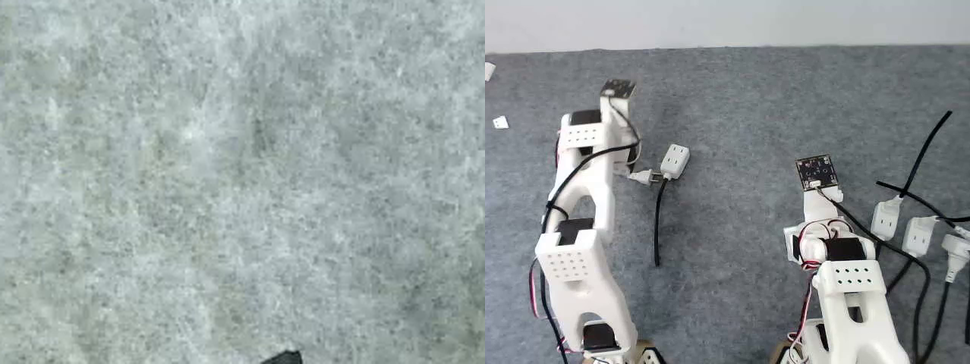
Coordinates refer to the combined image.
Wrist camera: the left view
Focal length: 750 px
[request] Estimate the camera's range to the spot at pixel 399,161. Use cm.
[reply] The camera is 16.1 centimeters from the spot at pixel 399,161.
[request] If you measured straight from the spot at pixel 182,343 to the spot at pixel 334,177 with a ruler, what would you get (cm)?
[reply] My estimate is 4.8 centimeters.
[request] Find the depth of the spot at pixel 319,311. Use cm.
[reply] Its depth is about 16.1 centimeters.
